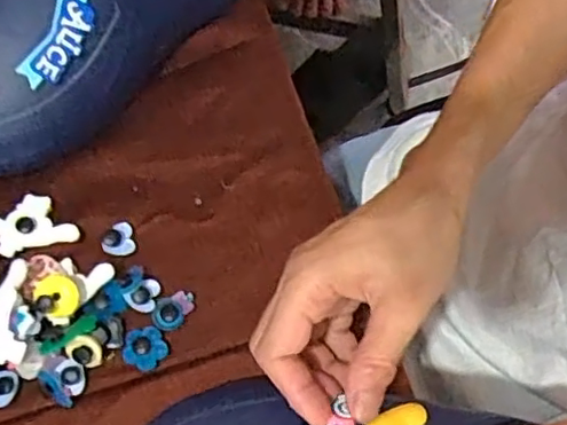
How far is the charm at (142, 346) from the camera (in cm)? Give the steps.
Opposite edges: (121, 349), (169, 349)
Actual size ~ 2.8 cm
Size in the image = 169 - 121 = 48 px
Focal length ~ 670 px
Distance = focal length * actual size / size in the image = 670 * 2.8 / 48 = 39.1 cm
